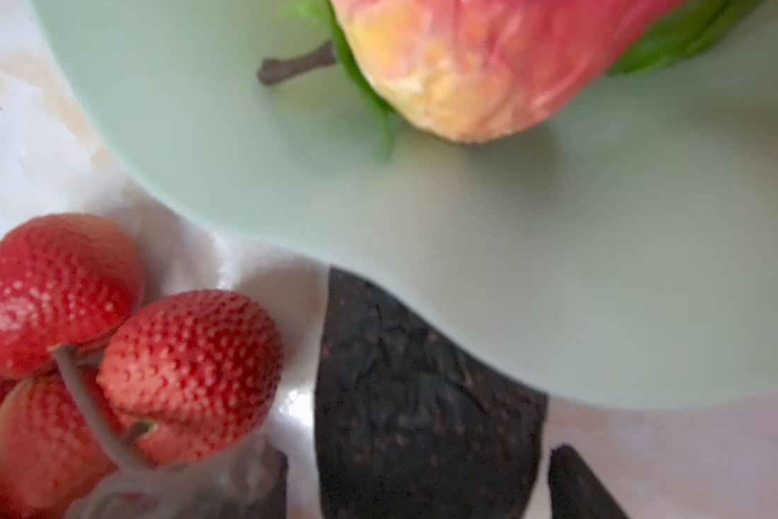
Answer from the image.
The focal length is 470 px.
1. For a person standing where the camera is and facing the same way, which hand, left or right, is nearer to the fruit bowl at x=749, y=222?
right
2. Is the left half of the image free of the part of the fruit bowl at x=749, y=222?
yes
